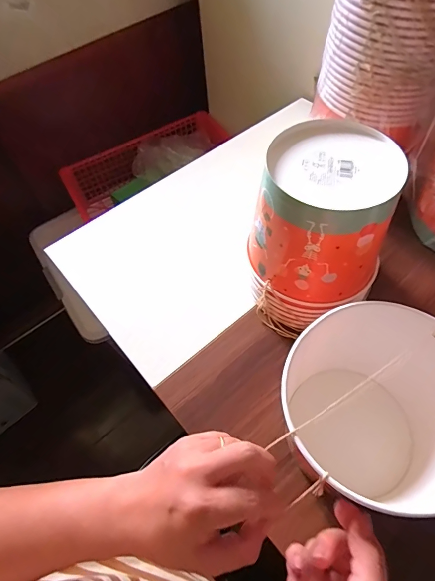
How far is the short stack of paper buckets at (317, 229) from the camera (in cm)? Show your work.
Opposite edges: (351, 121), (283, 336)
Real size ≈ 26.0 cm
Size in the image = √((351 − 283)² + (336 − 121)²) = 225 px
Focal length ≈ 370 px
Distance from the camera = focal length × real size / size in the image = 370 × 26.0 / 225 = 42.8 cm
